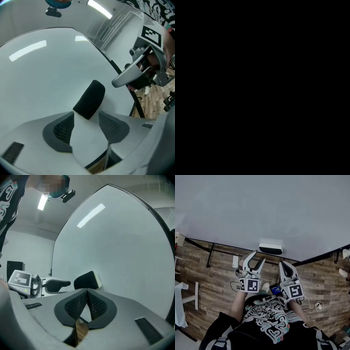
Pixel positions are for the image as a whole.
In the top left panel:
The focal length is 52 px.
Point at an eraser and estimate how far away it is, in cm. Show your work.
Position in the image: (89, 99)
Opposite edges: (83, 93), (99, 105)
Apparent size = √((99 − 83)² + (105 − 93)²) = 20 px
Real size ≈ 5.2 cm
Depth = focal length × real size / apparent size = 52 × 5.2 / 20 = 13.5 cm
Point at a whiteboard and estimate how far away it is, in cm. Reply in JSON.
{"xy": [38, 76], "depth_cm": 12.8}
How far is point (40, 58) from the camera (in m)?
0.150
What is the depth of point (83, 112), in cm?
11.4
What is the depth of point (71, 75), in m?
0.172
